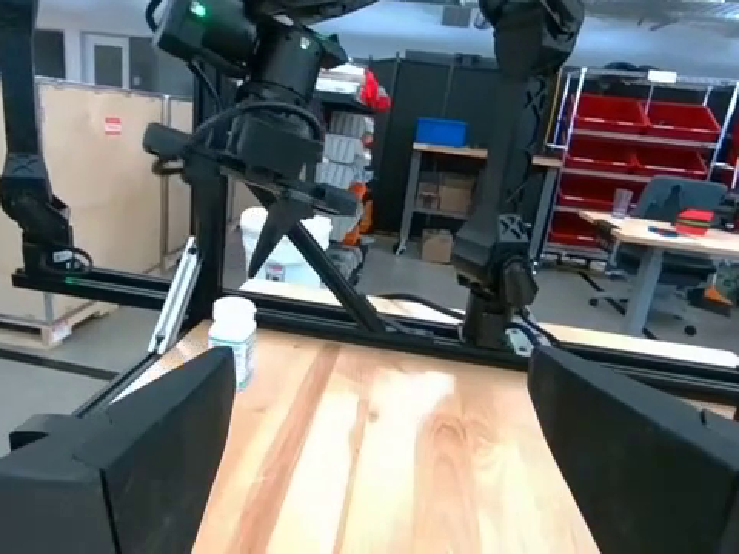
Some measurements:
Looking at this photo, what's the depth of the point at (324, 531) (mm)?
333 millimetres

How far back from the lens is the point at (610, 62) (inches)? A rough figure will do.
159 inches

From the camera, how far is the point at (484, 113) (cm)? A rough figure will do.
380 centimetres

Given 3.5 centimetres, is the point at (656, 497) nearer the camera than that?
No

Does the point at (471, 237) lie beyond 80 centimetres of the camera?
No

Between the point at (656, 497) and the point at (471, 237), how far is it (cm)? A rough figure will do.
52 centimetres

